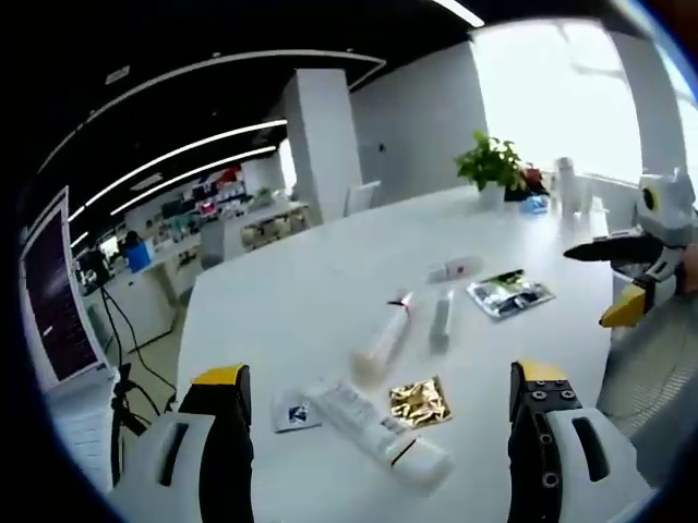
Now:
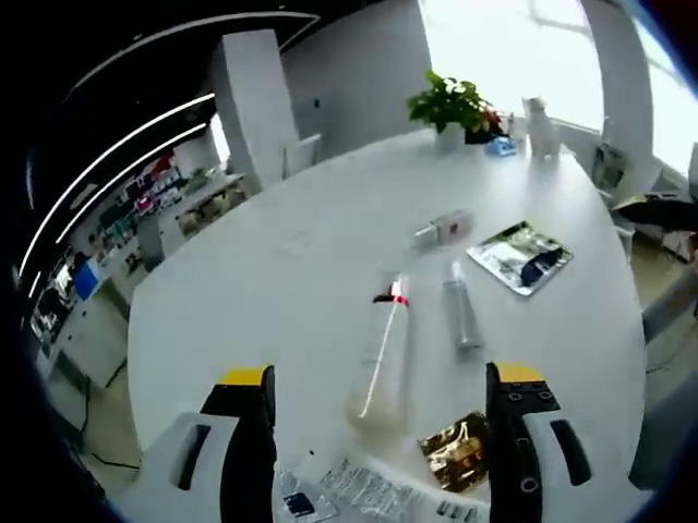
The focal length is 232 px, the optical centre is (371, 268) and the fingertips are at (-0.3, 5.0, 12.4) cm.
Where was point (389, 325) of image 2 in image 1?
[391, 318]
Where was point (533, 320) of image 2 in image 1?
[497, 335]
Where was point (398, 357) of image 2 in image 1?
[393, 340]
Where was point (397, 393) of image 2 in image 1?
[385, 360]
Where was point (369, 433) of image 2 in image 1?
[360, 374]
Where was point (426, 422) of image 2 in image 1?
[399, 378]
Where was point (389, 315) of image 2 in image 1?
[396, 314]
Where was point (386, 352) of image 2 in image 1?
[386, 335]
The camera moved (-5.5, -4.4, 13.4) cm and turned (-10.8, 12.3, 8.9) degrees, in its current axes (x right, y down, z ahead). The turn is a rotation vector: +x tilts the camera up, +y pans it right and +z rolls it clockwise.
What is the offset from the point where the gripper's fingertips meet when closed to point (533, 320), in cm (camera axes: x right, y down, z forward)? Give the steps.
In image 1: (497, 335)
Lens distortion: too large to triangulate
Estimated depth ≈ 20.7 cm
Right of the camera ≈ 18.0 cm
Down from the camera ≈ 5.8 cm
Offset = (right, down, depth) − fingertips = (18.0, 5.8, 20.7) − (-0.3, 5.0, 12.4) = (18.3, 0.8, 8.3) cm
Between the fingers? no
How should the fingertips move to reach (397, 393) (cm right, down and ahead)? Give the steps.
In image 1: (385, 360)
Lens distortion: too large to triangulate
Estimated depth ≈ 16.6 cm
Right of the camera ≈ 2.0 cm
Down from the camera ≈ 10.1 cm
Offset = (right, down, depth) − fingertips = (2.0, 10.1, 16.6) − (-0.3, 5.0, 12.4) = (2.3, 5.1, 4.2) cm
Between the fingers? no
